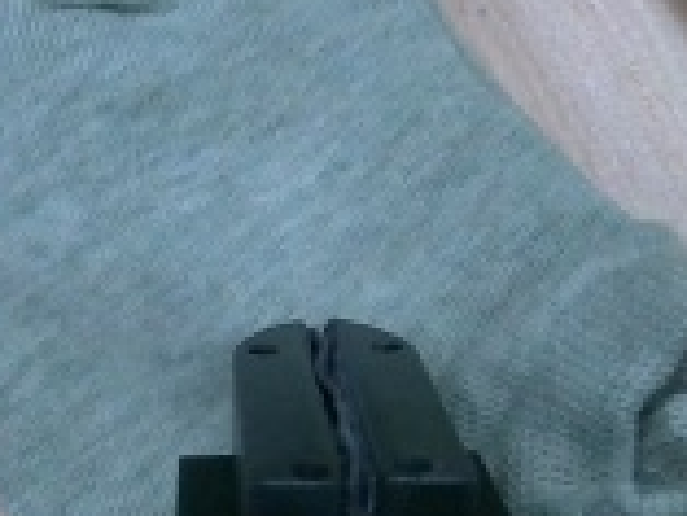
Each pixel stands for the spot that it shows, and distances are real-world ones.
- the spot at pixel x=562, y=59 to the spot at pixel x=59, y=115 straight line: 6.5 cm
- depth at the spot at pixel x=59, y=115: 10.1 cm
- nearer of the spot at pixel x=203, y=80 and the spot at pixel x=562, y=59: The spot at pixel x=203, y=80
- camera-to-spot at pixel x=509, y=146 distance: 10.5 cm
